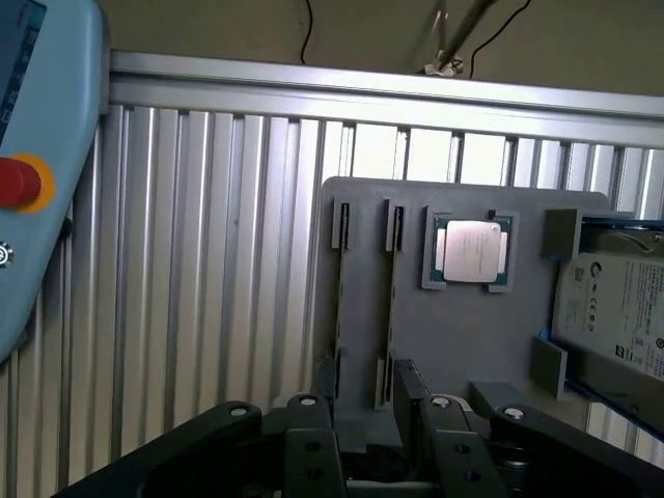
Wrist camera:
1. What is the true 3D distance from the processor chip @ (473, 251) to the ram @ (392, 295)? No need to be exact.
6 cm.
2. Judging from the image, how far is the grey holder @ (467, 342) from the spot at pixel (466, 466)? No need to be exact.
24 cm.
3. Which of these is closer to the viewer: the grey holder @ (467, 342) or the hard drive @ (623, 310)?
The hard drive.
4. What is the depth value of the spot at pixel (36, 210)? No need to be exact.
26 cm.
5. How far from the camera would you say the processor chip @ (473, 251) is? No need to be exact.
28 cm.
